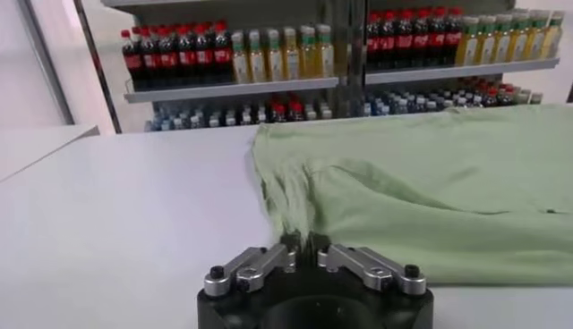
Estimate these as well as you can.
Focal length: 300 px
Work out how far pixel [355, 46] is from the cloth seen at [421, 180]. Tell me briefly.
Looks like 0.957 meters.

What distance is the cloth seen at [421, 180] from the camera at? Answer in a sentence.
It's about 0.299 meters away.

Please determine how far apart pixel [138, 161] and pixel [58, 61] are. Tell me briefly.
Looks like 1.939 meters.

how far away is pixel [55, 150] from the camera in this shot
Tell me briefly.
0.438 meters, roughly.

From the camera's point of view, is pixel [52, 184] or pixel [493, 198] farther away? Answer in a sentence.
Pixel [52, 184] is farther.

